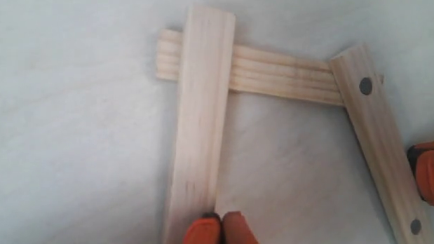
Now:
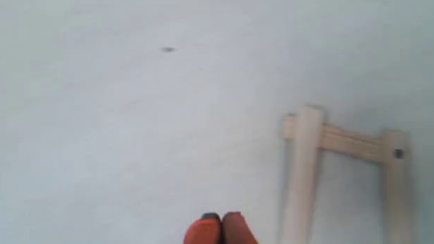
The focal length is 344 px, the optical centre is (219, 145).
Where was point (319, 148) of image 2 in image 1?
[229, 92]
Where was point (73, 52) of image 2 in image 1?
out of view
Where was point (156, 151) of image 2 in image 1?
out of view
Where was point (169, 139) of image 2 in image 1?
out of view
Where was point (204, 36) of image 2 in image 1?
out of view
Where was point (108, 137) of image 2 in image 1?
out of view
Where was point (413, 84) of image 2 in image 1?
out of view
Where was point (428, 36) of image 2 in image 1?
out of view
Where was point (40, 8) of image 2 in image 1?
out of view
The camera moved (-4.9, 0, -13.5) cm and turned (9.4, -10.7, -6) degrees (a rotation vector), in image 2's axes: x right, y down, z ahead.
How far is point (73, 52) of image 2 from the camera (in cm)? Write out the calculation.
Match in image 1: out of view, so can't triangulate
Depth by eye ≈ 24.2 cm
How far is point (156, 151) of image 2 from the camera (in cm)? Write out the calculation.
Match in image 1: out of view, so can't triangulate
Depth by eye ≈ 24.4 cm
